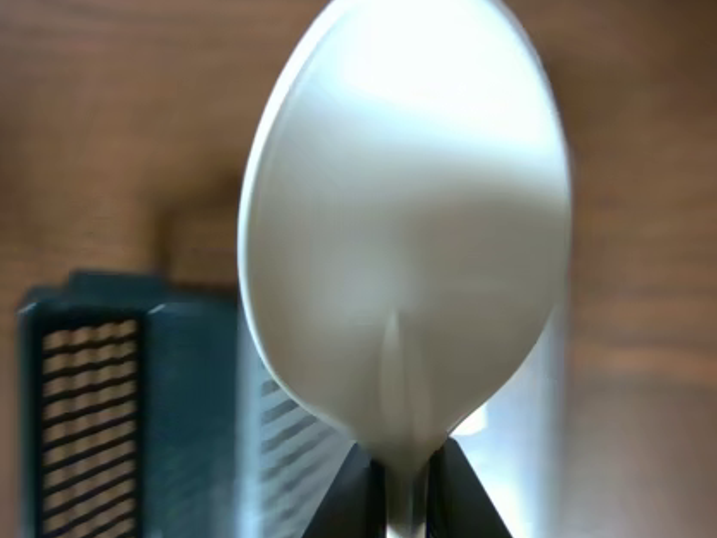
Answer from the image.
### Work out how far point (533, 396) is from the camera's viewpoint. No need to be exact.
0.28 metres

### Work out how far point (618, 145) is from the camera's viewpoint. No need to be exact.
0.27 metres

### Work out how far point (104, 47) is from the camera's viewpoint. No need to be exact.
0.37 metres

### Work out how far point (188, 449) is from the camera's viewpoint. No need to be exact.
0.34 metres

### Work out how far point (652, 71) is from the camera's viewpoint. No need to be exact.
0.26 metres

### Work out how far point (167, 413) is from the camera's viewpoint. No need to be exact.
0.34 metres

